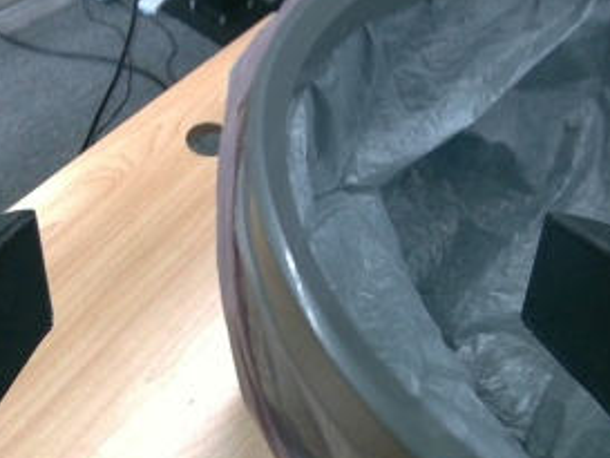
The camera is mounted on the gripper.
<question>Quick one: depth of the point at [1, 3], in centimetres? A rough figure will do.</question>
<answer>155 centimetres</answer>
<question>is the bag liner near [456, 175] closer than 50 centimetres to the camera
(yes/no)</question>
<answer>yes</answer>
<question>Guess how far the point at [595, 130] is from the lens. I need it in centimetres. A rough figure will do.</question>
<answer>26 centimetres</answer>
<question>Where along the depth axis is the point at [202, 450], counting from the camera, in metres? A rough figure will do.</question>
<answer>0.34 metres</answer>
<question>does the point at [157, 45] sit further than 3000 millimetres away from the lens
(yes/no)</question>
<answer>no</answer>
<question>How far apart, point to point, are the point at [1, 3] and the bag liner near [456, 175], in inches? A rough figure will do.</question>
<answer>73 inches</answer>
